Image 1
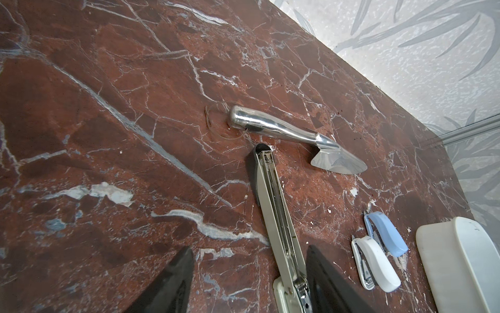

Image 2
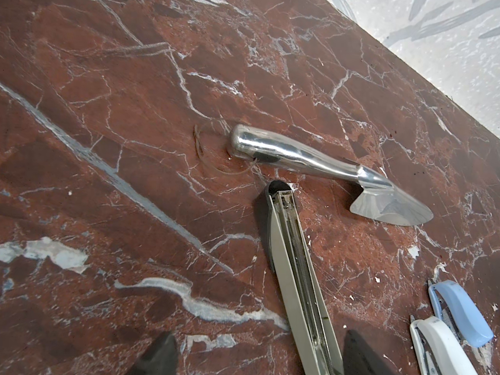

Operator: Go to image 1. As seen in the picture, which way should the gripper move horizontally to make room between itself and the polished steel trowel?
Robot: left
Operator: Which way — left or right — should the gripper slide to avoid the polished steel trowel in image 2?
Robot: left
